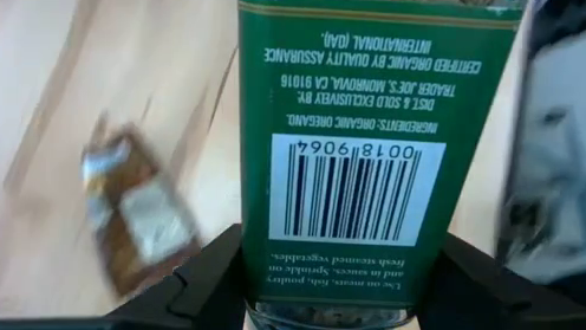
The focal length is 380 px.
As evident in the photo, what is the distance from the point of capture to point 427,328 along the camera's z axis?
8.4 centimetres

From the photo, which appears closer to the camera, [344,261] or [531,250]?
[344,261]

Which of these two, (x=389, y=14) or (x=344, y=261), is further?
(x=344, y=261)

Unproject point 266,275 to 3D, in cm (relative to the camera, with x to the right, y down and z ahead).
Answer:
(-0.6, 2.4, 8.3)

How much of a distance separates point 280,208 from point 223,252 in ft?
0.064

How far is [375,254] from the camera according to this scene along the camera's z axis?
7.9 centimetres

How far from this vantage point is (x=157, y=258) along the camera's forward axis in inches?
12.39

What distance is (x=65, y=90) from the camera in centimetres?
30.4

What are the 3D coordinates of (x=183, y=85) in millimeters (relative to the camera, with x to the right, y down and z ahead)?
(-98, -70, 341)

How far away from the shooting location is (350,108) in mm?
64

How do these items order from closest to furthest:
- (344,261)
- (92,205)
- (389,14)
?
(389,14)
(344,261)
(92,205)

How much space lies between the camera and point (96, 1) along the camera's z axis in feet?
1.054

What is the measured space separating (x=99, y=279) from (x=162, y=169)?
10.0 cm

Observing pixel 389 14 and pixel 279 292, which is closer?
pixel 389 14

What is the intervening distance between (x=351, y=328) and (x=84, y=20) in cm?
33.3

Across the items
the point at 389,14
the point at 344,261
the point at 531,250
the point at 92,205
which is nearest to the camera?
the point at 389,14

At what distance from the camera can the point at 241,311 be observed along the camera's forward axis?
0.285ft

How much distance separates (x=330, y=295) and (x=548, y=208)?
43.8 centimetres

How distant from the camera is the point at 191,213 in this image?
331 millimetres

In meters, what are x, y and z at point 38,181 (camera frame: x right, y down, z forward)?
(-0.196, 0.013, 0.290)

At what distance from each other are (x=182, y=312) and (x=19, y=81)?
12.47 inches

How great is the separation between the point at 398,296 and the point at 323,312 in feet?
0.057

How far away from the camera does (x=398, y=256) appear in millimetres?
79
